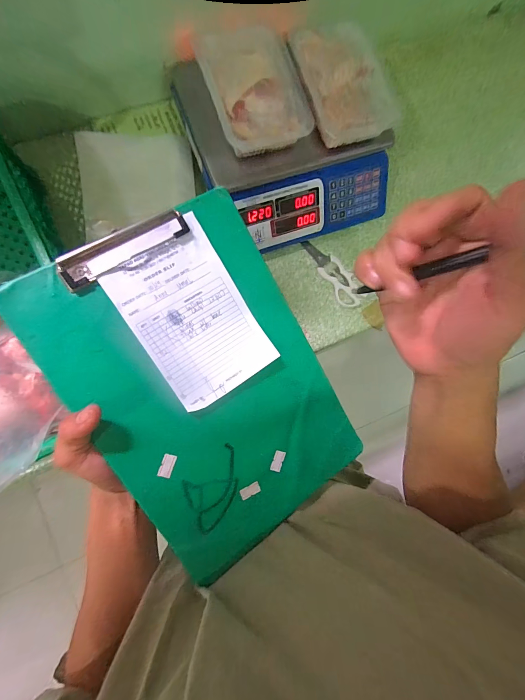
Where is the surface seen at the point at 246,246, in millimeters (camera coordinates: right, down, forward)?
(-16, -106, 320)

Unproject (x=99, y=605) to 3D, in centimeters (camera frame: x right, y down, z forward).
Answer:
(-15.3, 24.1, 29.6)

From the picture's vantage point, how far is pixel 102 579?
300 mm

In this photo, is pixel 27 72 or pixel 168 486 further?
pixel 27 72

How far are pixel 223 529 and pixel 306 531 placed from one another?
0.083 metres

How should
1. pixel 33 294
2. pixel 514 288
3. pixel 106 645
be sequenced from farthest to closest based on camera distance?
pixel 106 645 > pixel 33 294 > pixel 514 288

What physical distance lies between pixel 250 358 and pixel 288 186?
0.373 m

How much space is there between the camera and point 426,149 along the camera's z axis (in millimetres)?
702

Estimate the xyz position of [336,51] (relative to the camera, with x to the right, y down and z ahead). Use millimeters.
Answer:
(116, -470, 495)

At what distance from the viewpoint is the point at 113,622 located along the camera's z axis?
0.962 ft

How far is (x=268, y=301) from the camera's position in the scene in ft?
1.080

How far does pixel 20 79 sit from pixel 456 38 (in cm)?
91.0

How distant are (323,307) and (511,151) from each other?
59.7 cm

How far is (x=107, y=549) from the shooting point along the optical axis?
302mm

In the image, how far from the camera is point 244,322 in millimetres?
322

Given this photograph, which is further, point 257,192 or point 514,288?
point 257,192

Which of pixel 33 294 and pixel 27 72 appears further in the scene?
pixel 27 72

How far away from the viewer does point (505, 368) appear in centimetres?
162.7

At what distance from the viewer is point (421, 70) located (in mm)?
721

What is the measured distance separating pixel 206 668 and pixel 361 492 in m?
0.210

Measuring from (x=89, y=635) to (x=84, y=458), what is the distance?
0.562 ft

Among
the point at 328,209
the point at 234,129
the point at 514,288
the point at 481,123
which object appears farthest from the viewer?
the point at 481,123

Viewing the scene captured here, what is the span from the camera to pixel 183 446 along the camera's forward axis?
0.990 ft
